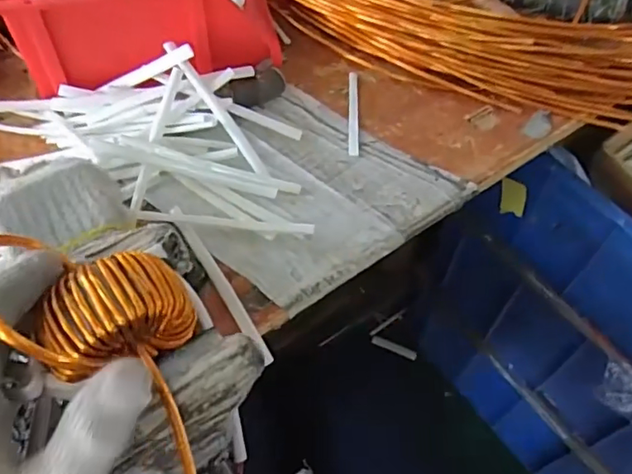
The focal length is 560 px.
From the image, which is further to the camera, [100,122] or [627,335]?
[627,335]

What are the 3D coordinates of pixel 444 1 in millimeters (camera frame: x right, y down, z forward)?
(156, -286, 683)

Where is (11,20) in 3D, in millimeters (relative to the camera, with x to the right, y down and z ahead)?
(-261, -186, 479)

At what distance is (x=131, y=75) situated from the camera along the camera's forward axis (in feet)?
1.76

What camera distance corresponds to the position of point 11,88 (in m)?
0.60

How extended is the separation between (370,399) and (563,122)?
0.94 metres

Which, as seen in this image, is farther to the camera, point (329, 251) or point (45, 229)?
point (329, 251)

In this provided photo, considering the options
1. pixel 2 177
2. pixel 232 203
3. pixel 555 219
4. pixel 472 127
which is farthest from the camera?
pixel 555 219

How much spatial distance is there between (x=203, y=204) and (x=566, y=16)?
19.43 inches

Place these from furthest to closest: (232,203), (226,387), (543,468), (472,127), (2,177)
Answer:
(543,468), (472,127), (232,203), (2,177), (226,387)

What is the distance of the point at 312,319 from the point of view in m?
1.39

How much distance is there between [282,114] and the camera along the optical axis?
1.855 ft

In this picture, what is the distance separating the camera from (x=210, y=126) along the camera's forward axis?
20.18 inches

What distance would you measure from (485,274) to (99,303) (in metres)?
0.76

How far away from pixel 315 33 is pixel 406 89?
0.13 meters

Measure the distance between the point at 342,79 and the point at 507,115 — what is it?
17.8 centimetres

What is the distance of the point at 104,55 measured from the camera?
0.53 meters

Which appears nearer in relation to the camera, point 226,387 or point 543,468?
point 226,387

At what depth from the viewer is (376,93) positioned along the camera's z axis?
23.59 inches

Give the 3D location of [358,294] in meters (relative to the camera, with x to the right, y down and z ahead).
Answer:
(0.101, 0.136, 1.336)

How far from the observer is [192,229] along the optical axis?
0.49 metres

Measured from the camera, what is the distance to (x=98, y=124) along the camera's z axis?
0.53m

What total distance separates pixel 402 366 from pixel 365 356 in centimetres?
9.1
